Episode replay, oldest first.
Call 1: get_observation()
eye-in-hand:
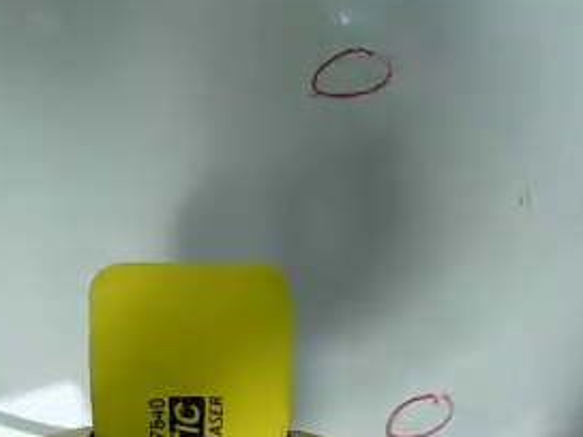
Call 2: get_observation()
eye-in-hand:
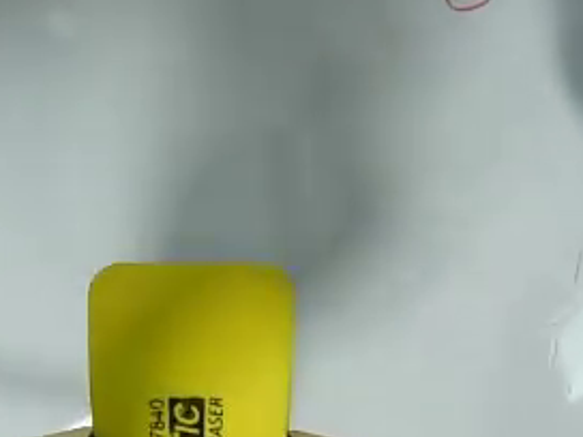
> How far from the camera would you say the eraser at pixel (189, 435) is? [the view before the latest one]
0.086m
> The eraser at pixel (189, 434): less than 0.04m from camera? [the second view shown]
Nope
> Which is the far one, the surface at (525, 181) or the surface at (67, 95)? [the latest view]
The surface at (525, 181)
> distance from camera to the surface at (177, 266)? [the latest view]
0.092m
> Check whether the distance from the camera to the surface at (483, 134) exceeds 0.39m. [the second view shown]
Nope
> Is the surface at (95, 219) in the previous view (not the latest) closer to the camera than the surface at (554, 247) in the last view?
Yep
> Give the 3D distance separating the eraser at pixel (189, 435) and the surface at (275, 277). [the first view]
0.039m
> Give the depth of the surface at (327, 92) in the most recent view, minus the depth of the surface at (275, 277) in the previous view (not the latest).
0.098m
